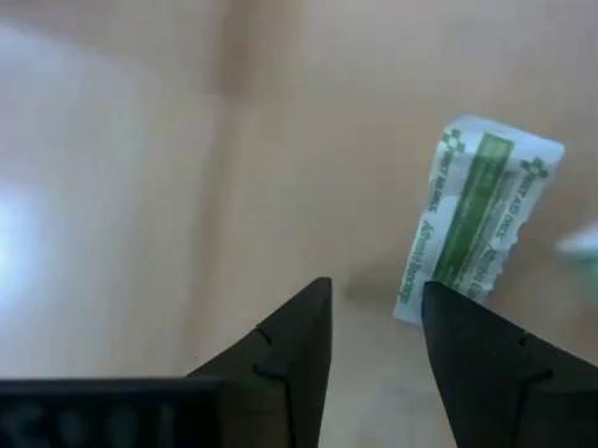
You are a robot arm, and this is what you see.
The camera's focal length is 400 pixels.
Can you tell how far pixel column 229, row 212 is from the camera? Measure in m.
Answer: 0.127
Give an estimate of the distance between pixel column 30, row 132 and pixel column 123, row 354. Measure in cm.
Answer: 7.9
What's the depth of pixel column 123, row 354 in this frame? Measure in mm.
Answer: 145
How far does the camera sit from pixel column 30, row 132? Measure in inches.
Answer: 5.4
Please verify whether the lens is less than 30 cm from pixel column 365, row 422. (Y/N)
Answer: Y
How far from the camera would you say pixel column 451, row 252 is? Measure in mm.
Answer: 106
